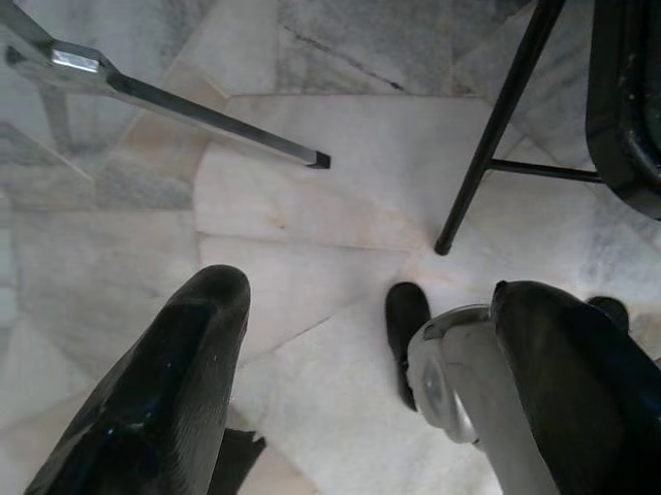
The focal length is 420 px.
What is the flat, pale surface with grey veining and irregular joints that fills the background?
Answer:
It is a stone floor that looks like marble.
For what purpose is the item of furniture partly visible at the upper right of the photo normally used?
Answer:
It appears to be a chair or stool, which is normally used for sitting.
What depth would a depth sensor at the camera report for the thin black chair leg near (485, 155) (centimetres)?
Answer:
48.6
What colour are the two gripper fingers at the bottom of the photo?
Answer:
The gripper fingers are black.
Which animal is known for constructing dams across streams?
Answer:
The beaver.
